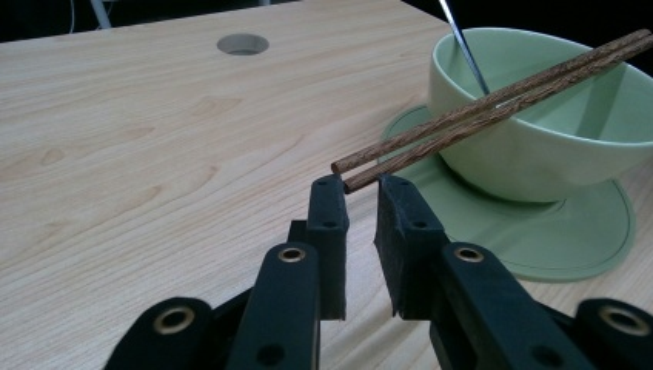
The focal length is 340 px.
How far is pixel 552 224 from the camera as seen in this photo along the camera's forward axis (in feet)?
0.624

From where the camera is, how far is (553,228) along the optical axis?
188mm

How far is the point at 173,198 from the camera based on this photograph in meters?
0.189

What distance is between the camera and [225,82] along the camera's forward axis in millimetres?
277

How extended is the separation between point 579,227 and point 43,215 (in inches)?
11.59

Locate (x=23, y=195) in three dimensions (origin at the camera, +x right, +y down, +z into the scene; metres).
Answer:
(-0.166, 0.005, 0.182)

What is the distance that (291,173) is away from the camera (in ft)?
0.688

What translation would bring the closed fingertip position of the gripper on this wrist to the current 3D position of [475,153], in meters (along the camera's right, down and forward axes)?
(0.066, -0.024, 0.056)

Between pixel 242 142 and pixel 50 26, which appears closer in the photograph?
pixel 242 142

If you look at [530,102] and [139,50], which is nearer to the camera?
[530,102]

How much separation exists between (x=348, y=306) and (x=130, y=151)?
16.6 centimetres

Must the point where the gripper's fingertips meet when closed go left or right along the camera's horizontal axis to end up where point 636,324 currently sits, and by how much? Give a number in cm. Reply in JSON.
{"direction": "right", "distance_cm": 4.1}

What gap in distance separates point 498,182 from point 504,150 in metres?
0.026

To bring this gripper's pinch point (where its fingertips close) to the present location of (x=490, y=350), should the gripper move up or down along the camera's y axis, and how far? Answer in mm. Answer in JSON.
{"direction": "down", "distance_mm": 18}

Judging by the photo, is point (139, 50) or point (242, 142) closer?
point (242, 142)

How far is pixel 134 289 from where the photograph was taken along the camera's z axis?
15.0 centimetres

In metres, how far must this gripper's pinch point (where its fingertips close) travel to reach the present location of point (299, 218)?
0.078

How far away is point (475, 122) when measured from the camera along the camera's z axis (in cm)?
13.7

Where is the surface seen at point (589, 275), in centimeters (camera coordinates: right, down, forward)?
(13.4, 4.6, 17.0)

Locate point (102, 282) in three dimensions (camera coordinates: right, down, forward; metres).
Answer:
(-0.102, 0.045, 0.151)

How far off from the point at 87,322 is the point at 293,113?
178 mm

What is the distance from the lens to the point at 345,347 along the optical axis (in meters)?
0.141

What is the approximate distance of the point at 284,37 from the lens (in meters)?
0.345

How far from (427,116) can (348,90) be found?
7.0cm

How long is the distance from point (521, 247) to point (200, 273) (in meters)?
0.165

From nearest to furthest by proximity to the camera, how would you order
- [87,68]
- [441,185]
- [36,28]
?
[441,185], [87,68], [36,28]

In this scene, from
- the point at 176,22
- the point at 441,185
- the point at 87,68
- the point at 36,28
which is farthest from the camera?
the point at 36,28
